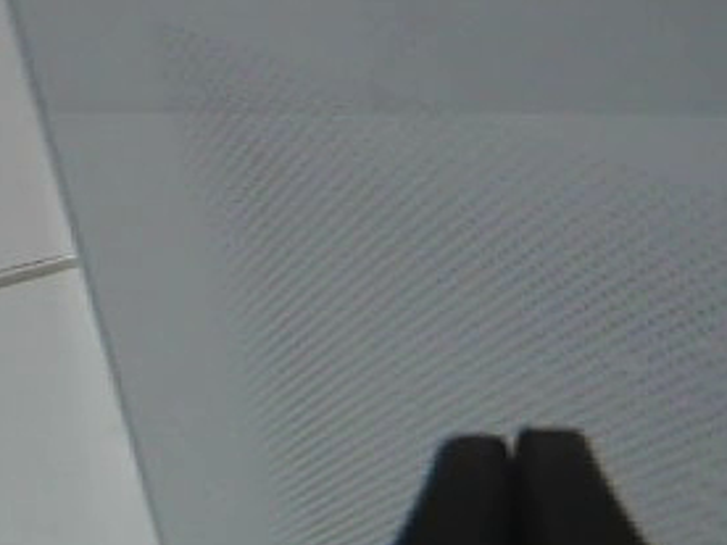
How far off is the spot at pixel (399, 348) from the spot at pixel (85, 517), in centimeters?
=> 25cm
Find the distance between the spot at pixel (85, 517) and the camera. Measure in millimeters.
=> 453mm
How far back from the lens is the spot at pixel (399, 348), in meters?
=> 0.24m
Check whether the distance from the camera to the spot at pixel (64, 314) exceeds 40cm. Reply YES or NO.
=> YES
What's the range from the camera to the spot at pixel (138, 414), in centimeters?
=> 32cm
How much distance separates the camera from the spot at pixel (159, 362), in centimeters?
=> 30cm
